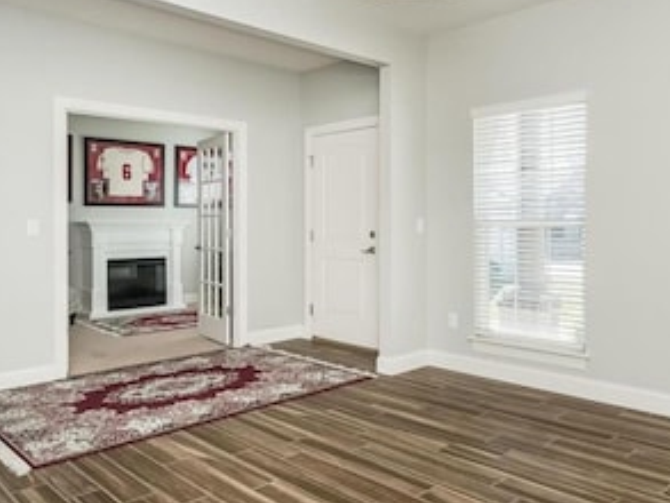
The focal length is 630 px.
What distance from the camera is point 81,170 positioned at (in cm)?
768

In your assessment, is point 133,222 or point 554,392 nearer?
point 554,392

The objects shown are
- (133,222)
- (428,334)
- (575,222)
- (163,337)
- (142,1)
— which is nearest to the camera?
(142,1)

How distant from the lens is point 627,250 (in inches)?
154

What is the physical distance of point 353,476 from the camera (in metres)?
3.06

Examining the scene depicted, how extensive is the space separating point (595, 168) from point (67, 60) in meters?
3.97

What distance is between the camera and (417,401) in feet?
13.9

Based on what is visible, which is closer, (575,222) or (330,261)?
(575,222)

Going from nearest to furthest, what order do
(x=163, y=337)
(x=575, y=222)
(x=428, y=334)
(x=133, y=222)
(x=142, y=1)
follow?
(x=142, y=1)
(x=575, y=222)
(x=428, y=334)
(x=163, y=337)
(x=133, y=222)

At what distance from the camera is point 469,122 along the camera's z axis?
15.8 ft

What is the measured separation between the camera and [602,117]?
3986 mm

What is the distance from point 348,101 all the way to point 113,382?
3.13 m

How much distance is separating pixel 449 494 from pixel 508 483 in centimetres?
32

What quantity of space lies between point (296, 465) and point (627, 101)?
295cm

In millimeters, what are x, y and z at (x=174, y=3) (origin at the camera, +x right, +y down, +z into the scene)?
(-904, -1426, 3563)

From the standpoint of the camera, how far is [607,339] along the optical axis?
13.4 feet

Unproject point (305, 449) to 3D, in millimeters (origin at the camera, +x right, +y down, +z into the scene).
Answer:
(-143, 1022, 3417)

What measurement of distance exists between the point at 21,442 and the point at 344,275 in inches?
123

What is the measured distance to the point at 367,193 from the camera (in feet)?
18.9

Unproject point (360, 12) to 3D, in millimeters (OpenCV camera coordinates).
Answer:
(194, -1770, 4515)

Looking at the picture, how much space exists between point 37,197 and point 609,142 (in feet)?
13.4

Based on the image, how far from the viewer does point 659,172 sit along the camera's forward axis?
3.75m

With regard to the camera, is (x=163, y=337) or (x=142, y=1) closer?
(x=142, y=1)
